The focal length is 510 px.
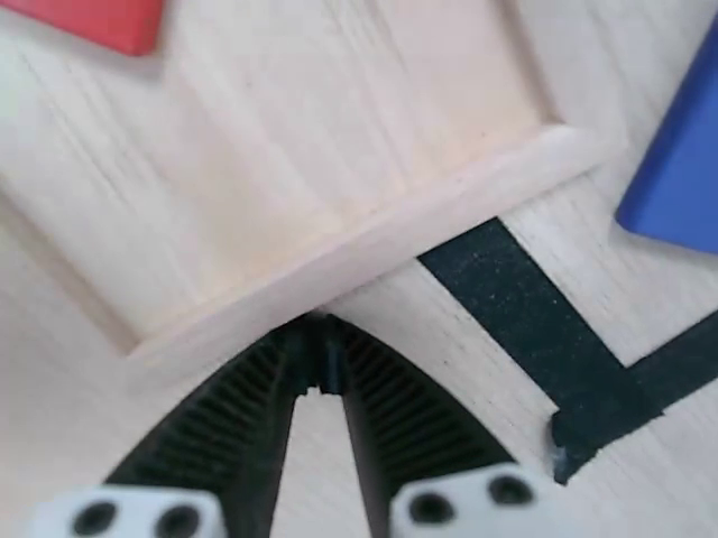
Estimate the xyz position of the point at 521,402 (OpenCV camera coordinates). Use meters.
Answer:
(0.043, 0.036, 0.131)

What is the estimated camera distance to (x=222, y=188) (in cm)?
10.6

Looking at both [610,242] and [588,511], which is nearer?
[610,242]

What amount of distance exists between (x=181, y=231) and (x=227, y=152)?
0.021m

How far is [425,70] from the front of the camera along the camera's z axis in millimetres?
96

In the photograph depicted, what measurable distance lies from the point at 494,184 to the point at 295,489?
100mm

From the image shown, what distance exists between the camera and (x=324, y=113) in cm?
9.9

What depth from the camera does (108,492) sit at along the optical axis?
76 mm

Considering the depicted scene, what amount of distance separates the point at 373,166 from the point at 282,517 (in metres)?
0.107

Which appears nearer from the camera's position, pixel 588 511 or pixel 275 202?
pixel 275 202

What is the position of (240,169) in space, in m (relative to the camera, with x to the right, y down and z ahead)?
(-0.023, -0.019, 0.104)

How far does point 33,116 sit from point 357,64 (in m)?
0.064

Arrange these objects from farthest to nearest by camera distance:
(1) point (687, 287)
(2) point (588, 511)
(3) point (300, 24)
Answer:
(2) point (588, 511)
(1) point (687, 287)
(3) point (300, 24)

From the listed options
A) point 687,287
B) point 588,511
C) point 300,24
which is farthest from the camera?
point 588,511

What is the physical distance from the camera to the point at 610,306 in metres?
0.119

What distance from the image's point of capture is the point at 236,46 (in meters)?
0.094

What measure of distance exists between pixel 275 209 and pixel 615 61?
0.234 feet

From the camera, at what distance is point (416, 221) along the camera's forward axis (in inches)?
4.27

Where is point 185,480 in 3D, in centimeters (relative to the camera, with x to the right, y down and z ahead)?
(-2.6, 3.4, 8.1)

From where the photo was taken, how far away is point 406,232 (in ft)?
0.360

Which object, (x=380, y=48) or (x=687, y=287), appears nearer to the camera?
(x=380, y=48)

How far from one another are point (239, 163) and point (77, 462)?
0.322 feet

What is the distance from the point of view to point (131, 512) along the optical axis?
0.072 m
